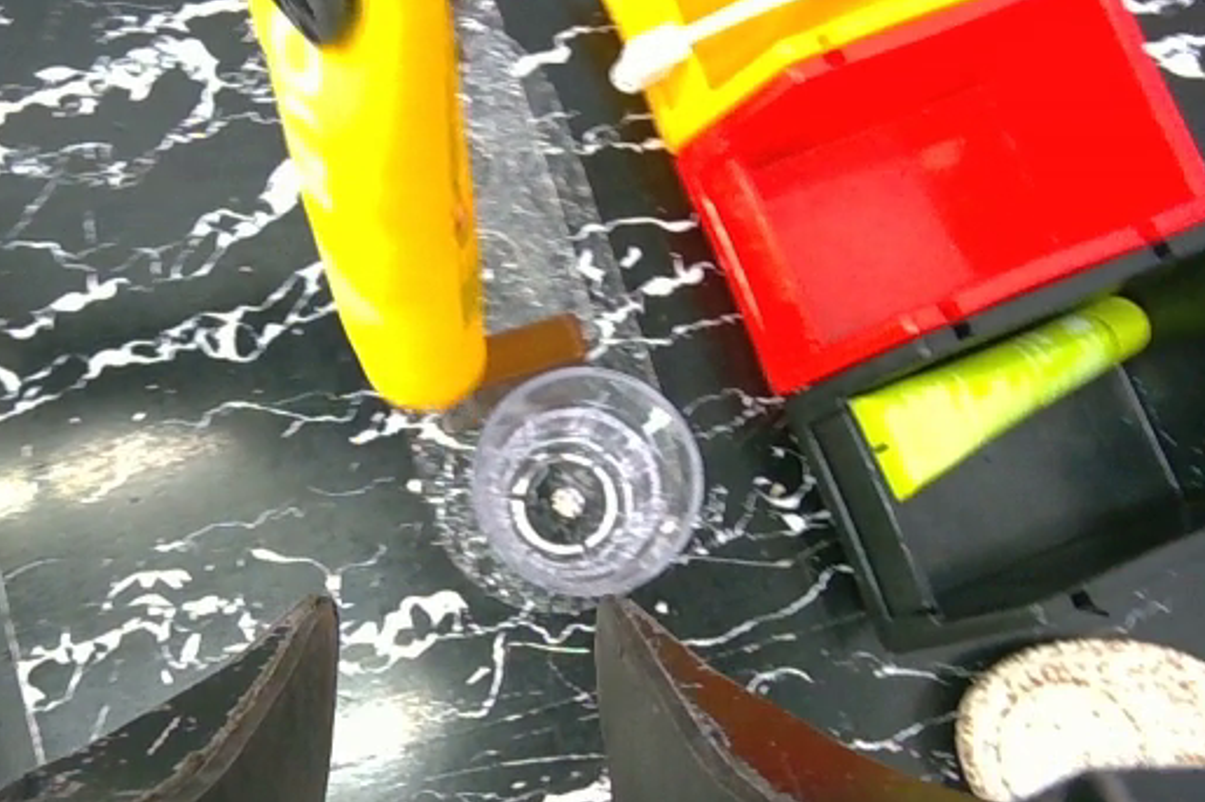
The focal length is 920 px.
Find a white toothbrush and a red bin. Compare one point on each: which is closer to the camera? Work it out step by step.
White toothbrush: pixel (663, 47), depth ≈ 38.9 cm
Red bin: pixel (990, 148), depth ≈ 44.5 cm
Compare the depths: 38.9 < 44.5
Answer: white toothbrush
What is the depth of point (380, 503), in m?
0.424
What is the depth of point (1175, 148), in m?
0.363
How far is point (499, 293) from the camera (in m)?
0.362
